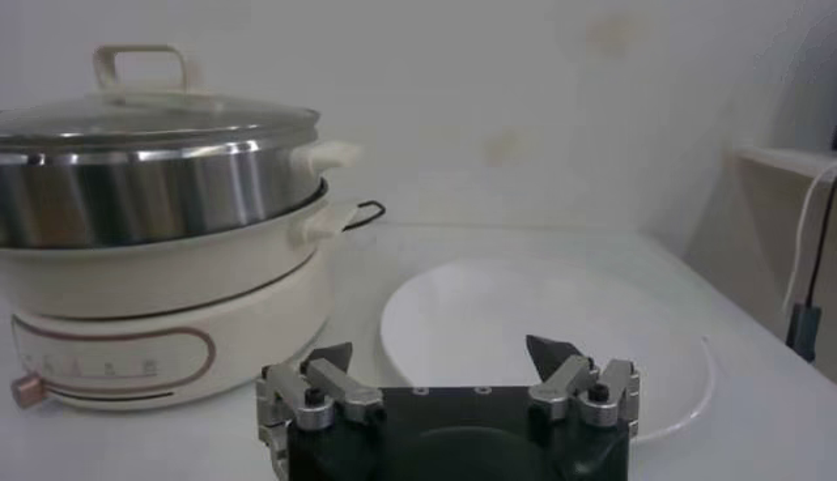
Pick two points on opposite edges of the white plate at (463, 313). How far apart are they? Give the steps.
Physical size ≈ 30.5 cm
Edge pixels: (391, 299), (713, 380)
Size in pixels = √((713 − 391)² + (380 − 299)²) = 332 px
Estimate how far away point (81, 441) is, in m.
0.327
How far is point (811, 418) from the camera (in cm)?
35.5
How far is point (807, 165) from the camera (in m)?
0.568
